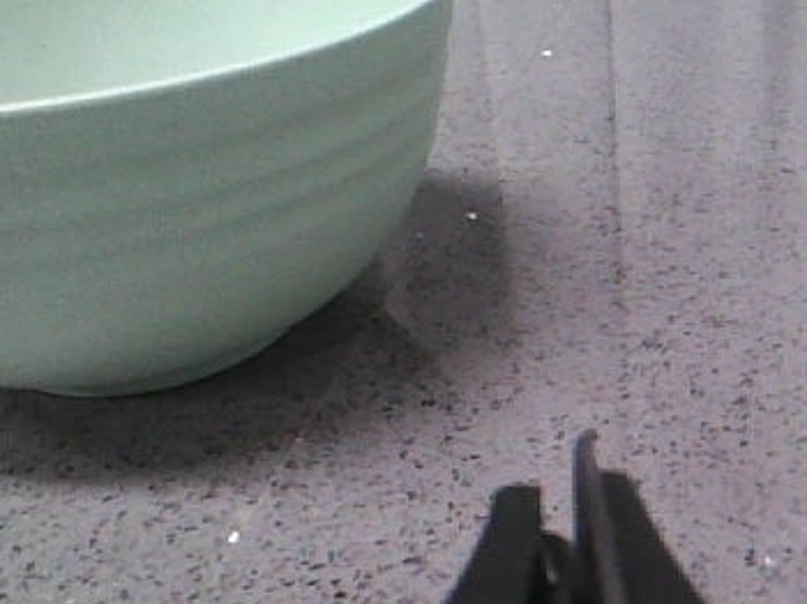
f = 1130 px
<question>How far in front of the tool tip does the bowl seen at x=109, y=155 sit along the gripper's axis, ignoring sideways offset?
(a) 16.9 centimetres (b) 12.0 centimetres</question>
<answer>b</answer>
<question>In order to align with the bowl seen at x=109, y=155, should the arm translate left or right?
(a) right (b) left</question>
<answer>b</answer>
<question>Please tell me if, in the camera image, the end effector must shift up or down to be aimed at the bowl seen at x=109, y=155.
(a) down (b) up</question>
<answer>b</answer>
